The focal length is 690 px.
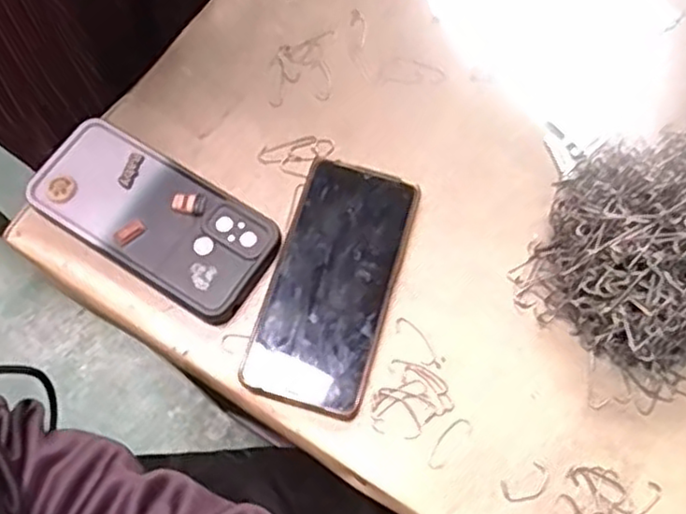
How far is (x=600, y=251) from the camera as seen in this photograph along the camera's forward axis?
0.422 meters

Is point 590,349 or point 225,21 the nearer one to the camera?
point 590,349

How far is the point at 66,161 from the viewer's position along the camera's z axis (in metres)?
0.481

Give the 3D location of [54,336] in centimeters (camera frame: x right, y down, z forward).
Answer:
(-52.7, 14.6, 125.1)

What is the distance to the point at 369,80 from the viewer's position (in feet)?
1.723

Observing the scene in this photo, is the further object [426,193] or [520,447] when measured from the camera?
[426,193]

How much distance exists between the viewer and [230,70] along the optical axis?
0.529 m

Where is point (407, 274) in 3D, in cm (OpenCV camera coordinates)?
(4.4, 1.2, 46.6)

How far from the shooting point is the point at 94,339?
124.3cm

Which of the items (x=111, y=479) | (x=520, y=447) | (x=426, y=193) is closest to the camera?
(x=111, y=479)

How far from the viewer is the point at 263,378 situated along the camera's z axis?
42.9 centimetres

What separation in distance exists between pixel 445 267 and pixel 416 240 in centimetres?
2.7

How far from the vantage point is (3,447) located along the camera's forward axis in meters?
0.287

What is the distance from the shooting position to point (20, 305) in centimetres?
127.5

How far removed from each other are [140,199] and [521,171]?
26.9cm

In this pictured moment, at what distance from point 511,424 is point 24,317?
1.088 metres

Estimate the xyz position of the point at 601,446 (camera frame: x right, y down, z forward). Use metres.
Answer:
(0.160, 0.117, 0.425)

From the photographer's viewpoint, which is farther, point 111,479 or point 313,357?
point 313,357

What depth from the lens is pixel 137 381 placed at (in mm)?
1222

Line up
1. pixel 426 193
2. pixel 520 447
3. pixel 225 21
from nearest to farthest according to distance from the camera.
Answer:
pixel 520 447 < pixel 426 193 < pixel 225 21

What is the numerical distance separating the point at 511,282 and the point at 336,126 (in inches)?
6.74

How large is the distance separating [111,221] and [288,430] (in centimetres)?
18.6

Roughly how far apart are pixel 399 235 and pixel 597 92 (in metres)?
0.197
